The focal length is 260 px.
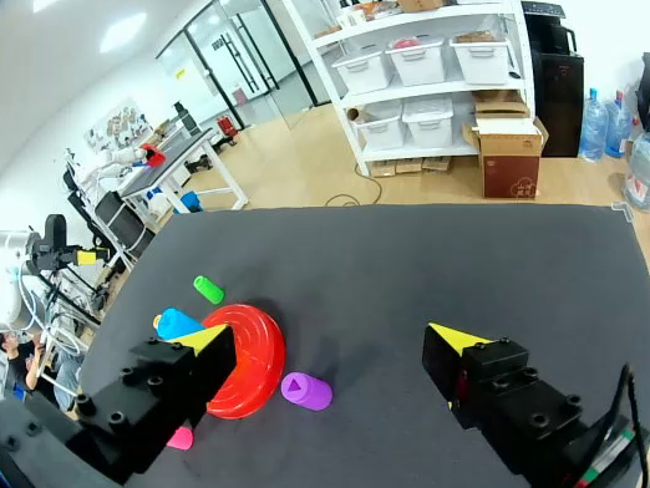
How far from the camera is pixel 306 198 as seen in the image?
75.60 inches

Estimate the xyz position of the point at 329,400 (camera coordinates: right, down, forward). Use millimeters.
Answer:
(3, 168, 247)

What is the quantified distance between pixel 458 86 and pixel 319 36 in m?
0.835

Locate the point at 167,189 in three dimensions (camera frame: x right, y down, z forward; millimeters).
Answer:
(-1196, -400, 1709)

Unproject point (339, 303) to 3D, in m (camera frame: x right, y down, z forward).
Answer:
(0.018, 0.076, 0.334)

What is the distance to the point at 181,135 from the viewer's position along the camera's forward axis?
12.210 feet

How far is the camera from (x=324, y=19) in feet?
4.607

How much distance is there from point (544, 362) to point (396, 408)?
160mm

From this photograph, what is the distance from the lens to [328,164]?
6.977ft

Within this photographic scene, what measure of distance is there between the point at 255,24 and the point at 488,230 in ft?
13.626

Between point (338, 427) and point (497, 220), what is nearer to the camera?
point (338, 427)

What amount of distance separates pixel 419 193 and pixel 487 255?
4.203ft

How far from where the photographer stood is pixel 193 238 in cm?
62.5

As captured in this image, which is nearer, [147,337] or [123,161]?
[147,337]

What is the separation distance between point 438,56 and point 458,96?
0.486 metres

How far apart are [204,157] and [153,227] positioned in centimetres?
191.3

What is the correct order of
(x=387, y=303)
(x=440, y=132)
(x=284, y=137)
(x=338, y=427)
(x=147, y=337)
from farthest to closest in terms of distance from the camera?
(x=284, y=137) → (x=440, y=132) → (x=147, y=337) → (x=387, y=303) → (x=338, y=427)

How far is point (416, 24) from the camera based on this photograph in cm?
114.4

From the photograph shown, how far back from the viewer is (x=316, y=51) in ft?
3.942

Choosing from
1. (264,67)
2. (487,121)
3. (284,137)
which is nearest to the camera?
(487,121)

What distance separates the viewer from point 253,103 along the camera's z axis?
391.2 centimetres

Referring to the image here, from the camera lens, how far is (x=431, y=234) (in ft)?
1.118

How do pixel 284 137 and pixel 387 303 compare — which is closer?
pixel 387 303
